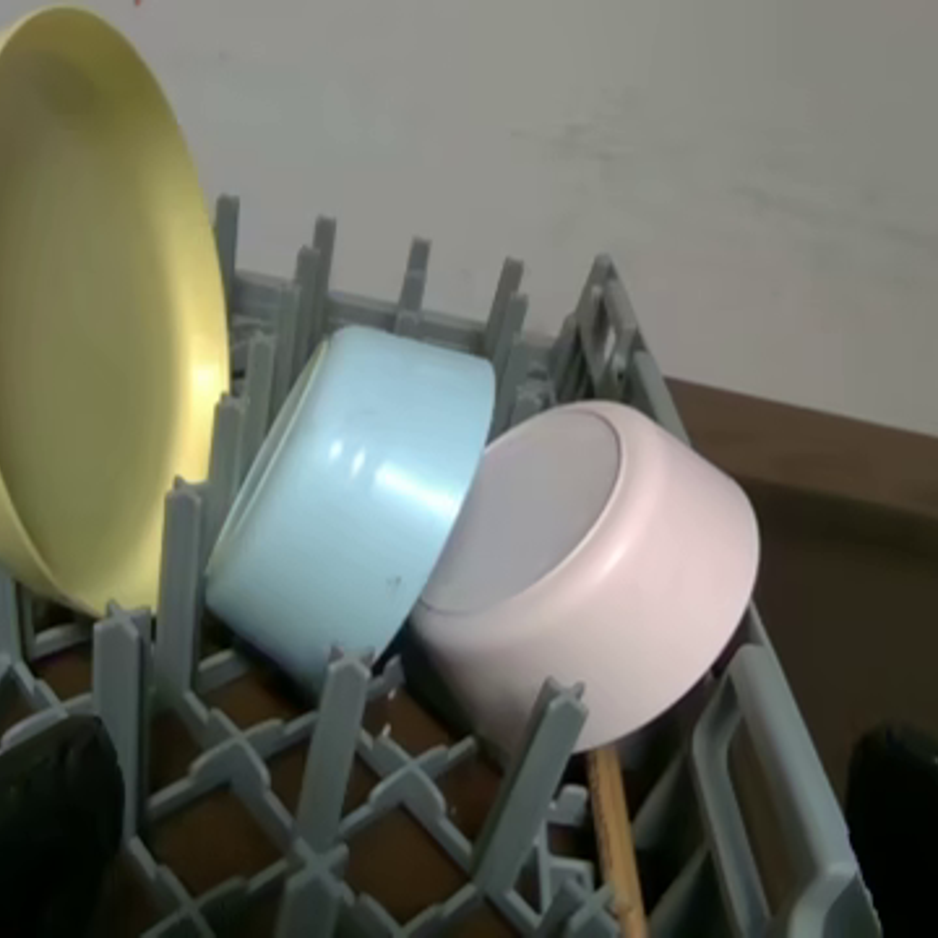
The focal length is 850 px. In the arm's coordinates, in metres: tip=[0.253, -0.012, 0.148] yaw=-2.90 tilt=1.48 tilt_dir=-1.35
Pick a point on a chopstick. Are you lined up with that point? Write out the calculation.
Chopstick: at (613, 835)
Going straight down, the gripper lands: below the image
Gap right in the image ≈ 0.079 m
Gap up in the image ≈ 0.099 m
Image right, in the arm's axes = (cos(yaw), sin(yaw)) = (cos(-2.90), sin(-2.90)) = (-0.971, -0.239)
Image up, in the arm's axes = (-sin(yaw), cos(yaw)) = (0.239, -0.971)
Move = gap right * image right + gap up * image up = 0.079 * (-0.971, -0.239) + 0.099 * (0.239, -0.971) = (-0.053, -0.115) m
Target = tip + move = (0.253, -0.012) + (-0.053, -0.115) = (0.200, -0.127) m
Distance to move = sqrt((-0.053)^2 + (-0.115)^2) = 0.127 m
Lined up (within 0.02 m)? 0.127 >= 0.02, so no
